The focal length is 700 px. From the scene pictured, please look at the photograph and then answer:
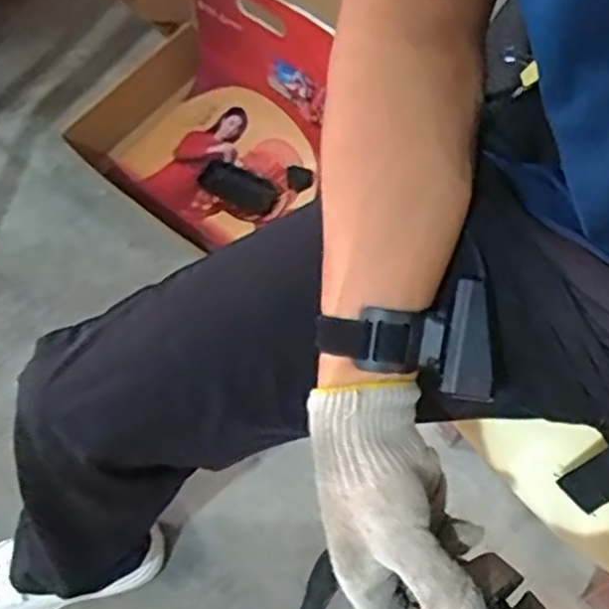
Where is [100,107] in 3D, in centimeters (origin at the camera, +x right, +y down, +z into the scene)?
(-28.7, -27.9, 111.7)

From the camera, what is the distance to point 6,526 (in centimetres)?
92.8

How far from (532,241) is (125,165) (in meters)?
0.868

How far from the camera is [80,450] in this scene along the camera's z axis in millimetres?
460

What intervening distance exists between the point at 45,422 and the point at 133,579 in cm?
45.5

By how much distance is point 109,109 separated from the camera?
1123mm

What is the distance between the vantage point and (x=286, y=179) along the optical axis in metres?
1.082

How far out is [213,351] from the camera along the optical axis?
1.530ft

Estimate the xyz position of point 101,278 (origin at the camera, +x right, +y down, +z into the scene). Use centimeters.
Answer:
(-28.7, -3.0, 108.5)

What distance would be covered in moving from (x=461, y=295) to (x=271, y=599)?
1.865 ft

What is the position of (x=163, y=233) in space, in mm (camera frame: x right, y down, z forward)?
(-201, -98, 1097)

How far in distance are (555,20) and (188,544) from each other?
2.491 feet

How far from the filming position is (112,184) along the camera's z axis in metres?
1.133

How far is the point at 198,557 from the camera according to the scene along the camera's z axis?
2.800 feet

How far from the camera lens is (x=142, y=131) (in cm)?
116.7

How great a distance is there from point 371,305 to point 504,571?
0.596 feet

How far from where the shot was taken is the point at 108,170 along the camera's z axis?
44.75 inches
